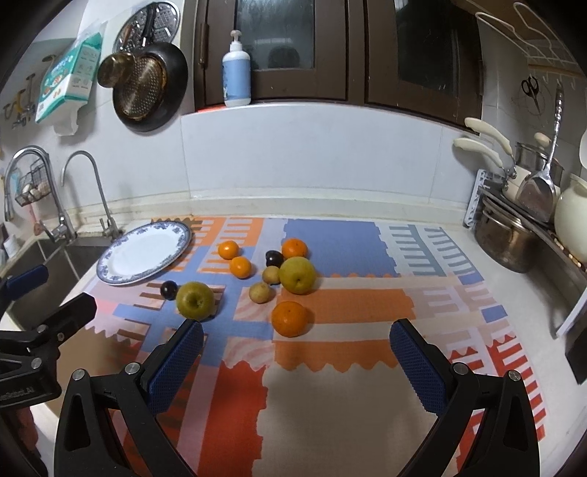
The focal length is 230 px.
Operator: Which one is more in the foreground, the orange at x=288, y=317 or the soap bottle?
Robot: orange
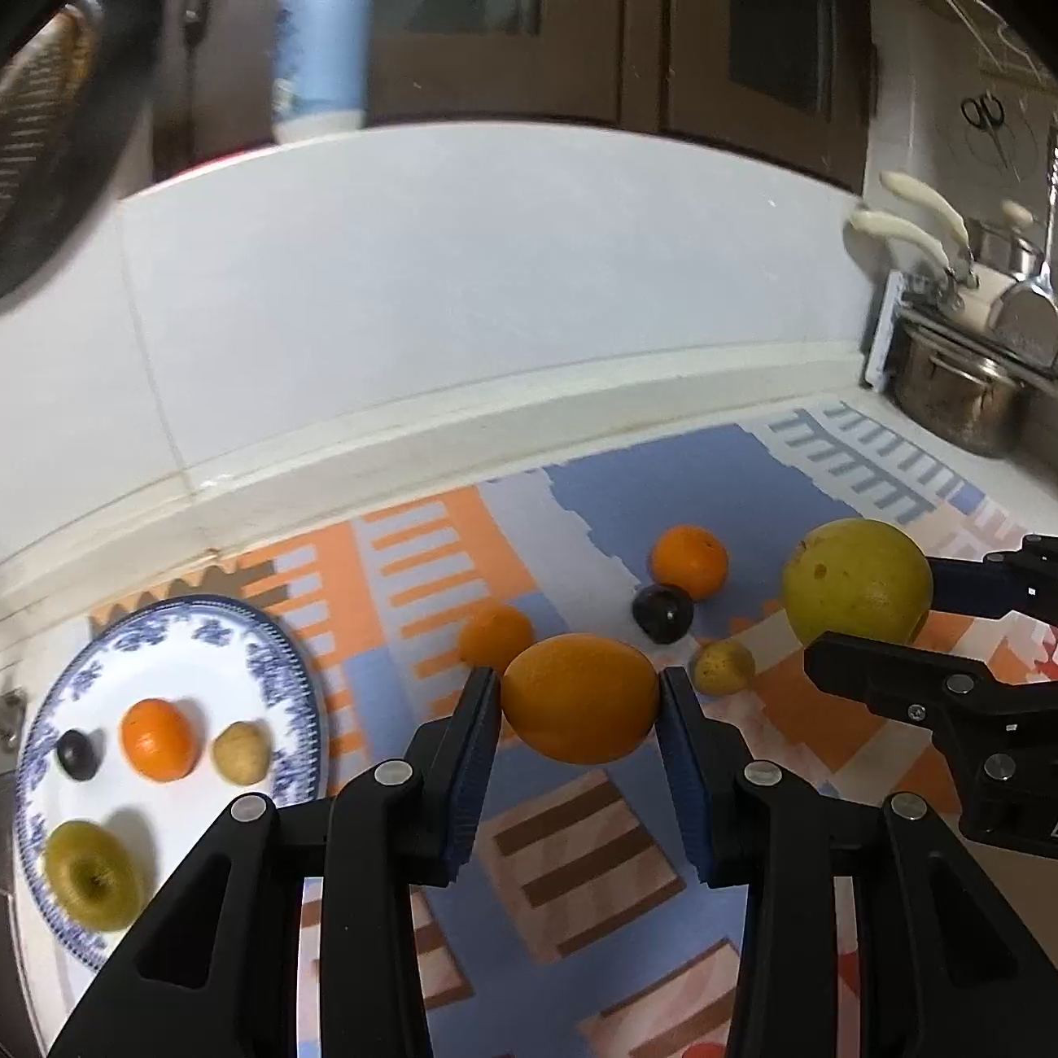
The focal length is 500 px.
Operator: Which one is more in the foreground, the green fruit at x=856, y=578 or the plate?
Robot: green fruit
